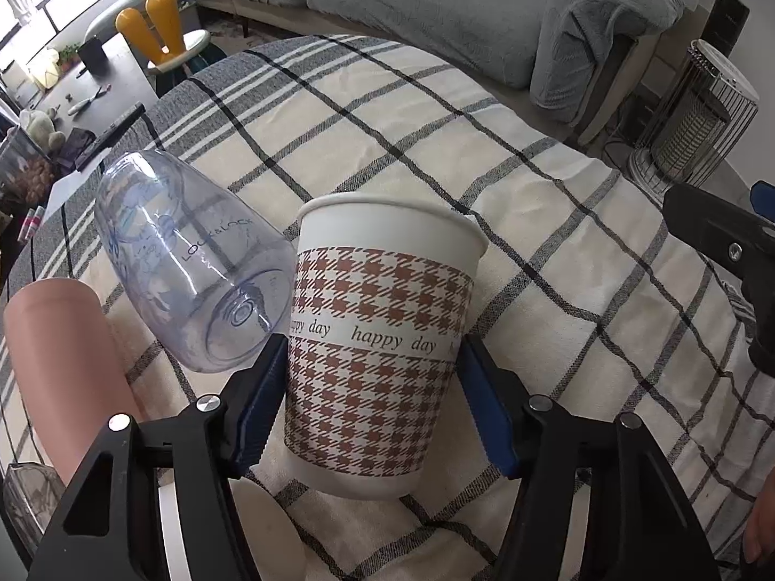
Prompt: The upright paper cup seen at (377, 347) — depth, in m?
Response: It's 0.088 m away.

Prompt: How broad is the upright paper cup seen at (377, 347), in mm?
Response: Maybe 54 mm.

